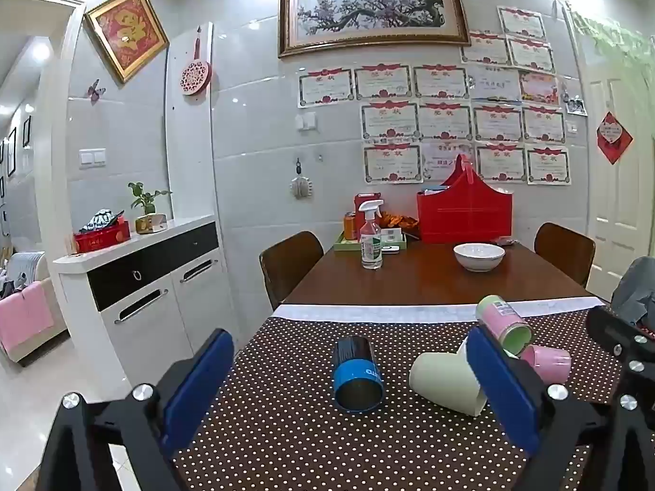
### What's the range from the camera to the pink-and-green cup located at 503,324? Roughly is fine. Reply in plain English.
The z-distance from the camera to the pink-and-green cup located at 503,324 is 44 centimeters.

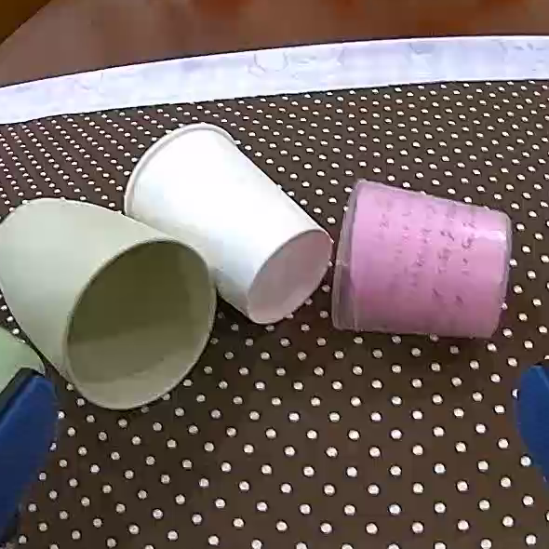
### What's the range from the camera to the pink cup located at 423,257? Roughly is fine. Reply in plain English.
The z-distance from the camera to the pink cup located at 423,257 is 22 centimeters.

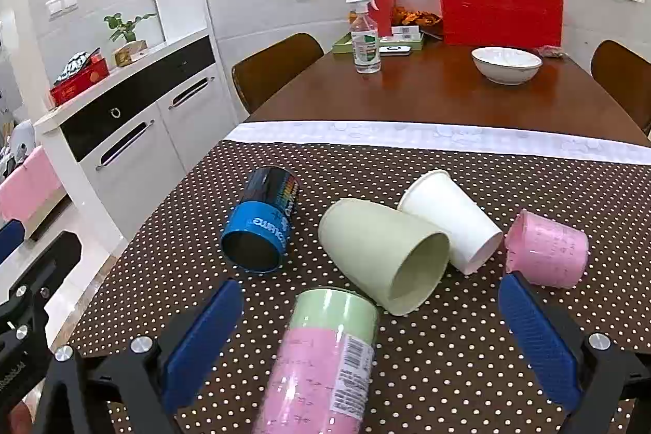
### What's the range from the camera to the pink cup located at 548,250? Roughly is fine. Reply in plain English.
The z-distance from the camera to the pink cup located at 548,250 is 24 centimeters.

